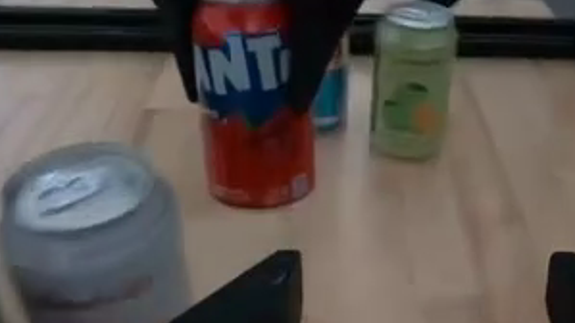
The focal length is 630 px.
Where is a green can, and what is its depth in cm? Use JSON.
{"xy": [418, 37], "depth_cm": 47.4}
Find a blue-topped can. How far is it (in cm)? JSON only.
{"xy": [337, 95], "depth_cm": 55.6}
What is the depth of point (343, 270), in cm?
43.6
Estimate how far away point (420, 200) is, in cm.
50.2
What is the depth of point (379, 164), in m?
0.539
